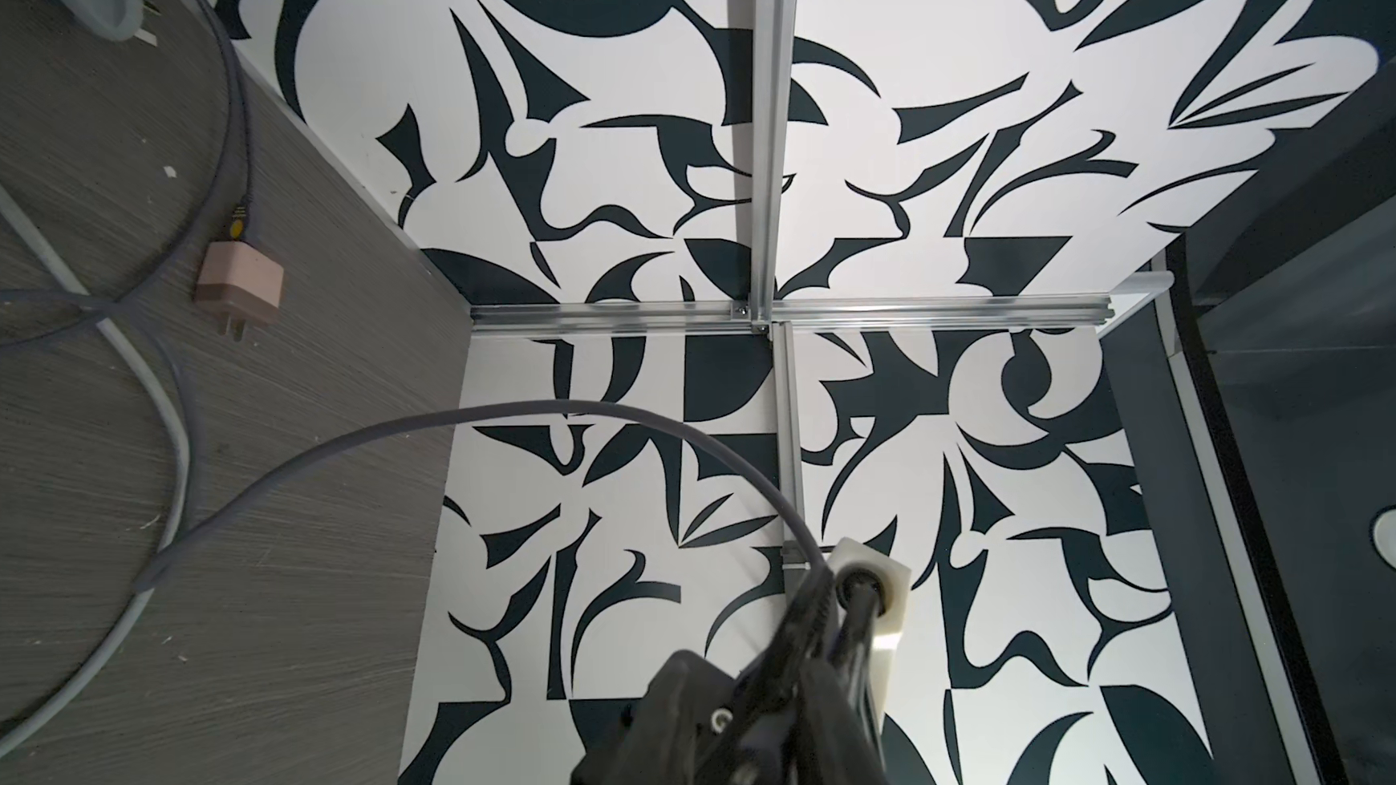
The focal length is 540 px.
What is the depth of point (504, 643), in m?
0.684
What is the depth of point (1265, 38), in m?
0.447
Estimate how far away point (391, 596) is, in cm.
57.5
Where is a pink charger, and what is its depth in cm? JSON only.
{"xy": [239, 281], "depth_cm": 37.5}
